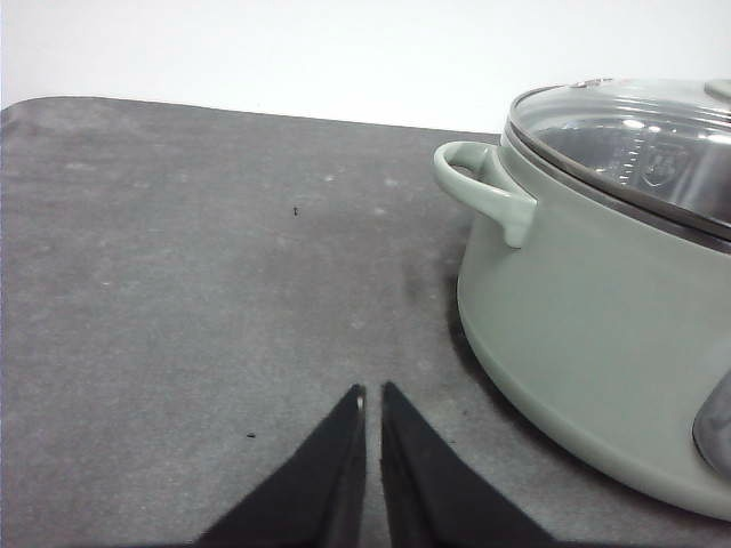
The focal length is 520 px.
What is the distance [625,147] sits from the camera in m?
0.36

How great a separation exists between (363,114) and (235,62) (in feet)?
0.58

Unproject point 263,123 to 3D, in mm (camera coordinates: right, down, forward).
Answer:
(-150, -192, 667)

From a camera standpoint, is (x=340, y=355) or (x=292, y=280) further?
(x=292, y=280)

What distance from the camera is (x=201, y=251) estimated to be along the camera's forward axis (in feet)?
1.28

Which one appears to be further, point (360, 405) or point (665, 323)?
point (665, 323)

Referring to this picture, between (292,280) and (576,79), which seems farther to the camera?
(576,79)

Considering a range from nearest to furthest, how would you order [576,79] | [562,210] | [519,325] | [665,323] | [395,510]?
[395,510]
[665,323]
[562,210]
[519,325]
[576,79]

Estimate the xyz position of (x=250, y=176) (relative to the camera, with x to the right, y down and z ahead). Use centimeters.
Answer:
(-13.0, -9.7, 52.1)

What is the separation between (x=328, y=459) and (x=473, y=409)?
0.686ft

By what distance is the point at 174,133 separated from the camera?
0.60m

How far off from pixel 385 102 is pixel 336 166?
182 mm

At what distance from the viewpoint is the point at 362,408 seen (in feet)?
0.36

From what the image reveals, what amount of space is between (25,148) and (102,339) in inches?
12.88

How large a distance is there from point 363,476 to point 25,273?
33.0 centimetres

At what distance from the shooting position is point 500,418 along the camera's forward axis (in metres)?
0.28

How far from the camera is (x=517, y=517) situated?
2.95 inches

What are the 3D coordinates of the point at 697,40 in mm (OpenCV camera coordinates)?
(417, -306, 683)

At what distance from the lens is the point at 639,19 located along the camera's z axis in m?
0.67

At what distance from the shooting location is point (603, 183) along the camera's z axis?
0.20m

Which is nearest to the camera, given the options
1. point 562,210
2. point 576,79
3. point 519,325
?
point 562,210

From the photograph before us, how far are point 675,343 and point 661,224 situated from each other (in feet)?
0.15

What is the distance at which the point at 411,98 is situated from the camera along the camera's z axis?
0.70m
